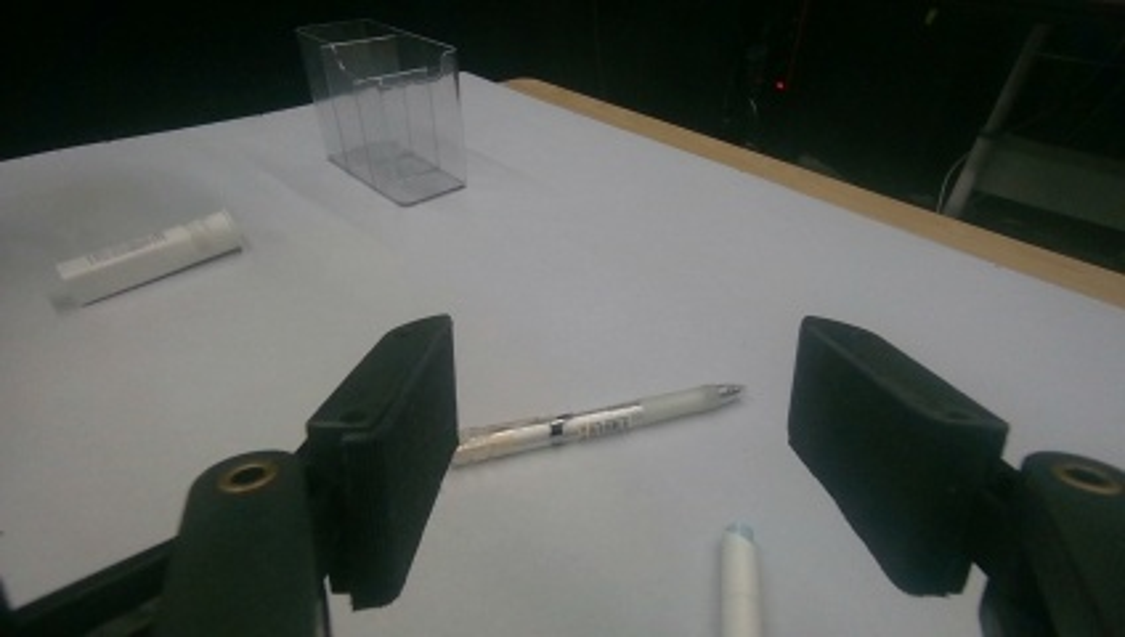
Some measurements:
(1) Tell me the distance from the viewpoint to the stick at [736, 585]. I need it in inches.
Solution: 7.5 in
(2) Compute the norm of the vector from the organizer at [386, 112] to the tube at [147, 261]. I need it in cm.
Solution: 17.3 cm
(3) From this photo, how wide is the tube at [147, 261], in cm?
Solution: 2.4 cm
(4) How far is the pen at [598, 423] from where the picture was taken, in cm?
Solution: 25.3 cm
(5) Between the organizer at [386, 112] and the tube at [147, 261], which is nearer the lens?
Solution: the tube
